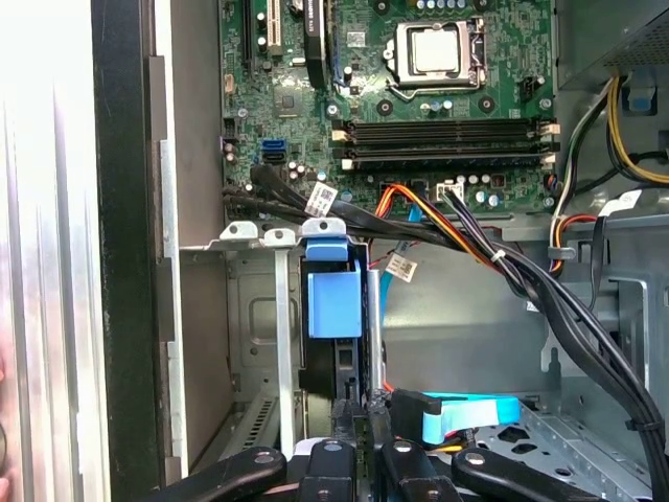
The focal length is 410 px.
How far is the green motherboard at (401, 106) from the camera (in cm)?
30.4
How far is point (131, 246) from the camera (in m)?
0.149
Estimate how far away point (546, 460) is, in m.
0.240
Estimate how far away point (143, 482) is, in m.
0.150
